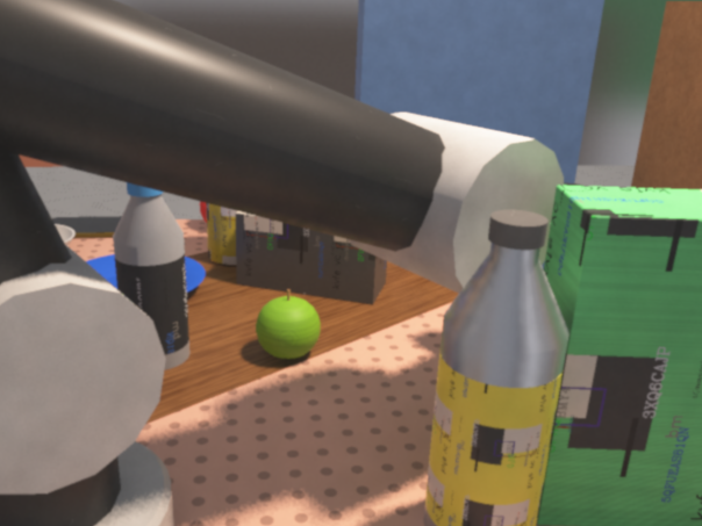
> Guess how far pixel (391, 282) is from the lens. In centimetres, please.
81.4 cm
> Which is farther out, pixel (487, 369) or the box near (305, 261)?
The box near (305, 261)
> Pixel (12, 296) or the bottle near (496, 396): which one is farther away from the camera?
The bottle near (496, 396)
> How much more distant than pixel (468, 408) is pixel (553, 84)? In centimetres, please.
176.6 cm
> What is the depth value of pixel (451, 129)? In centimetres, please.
44.8 cm
